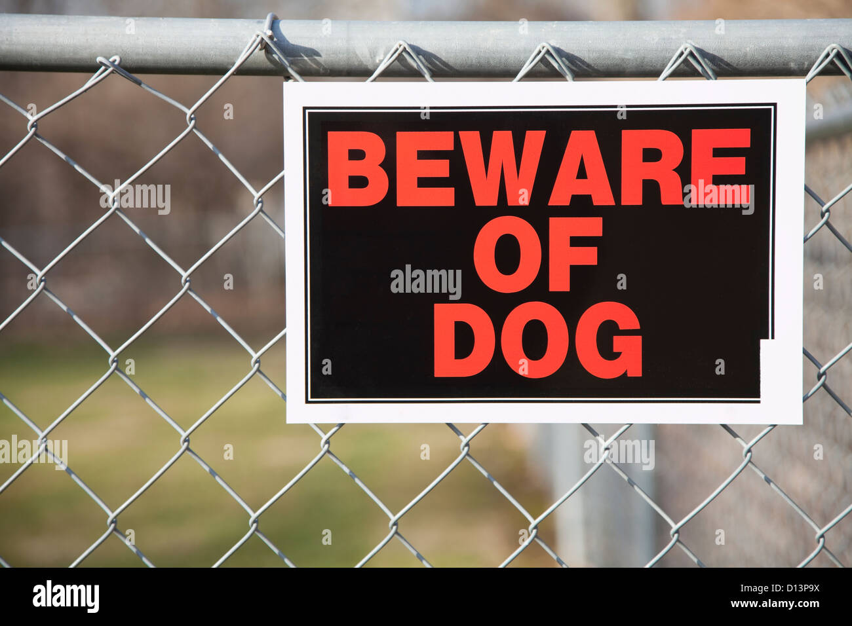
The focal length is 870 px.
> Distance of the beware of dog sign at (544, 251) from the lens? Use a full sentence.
The beware of dog sign at (544, 251) is at a depth of 51.2 cm.
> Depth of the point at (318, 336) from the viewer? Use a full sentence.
Seen from the camera, the point at (318, 336) lies at a depth of 52.0 cm.
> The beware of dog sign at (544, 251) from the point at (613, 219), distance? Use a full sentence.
Between the beware of dog sign at (544, 251) and the point at (613, 219), the distance is 4.4 cm.
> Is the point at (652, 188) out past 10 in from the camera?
yep
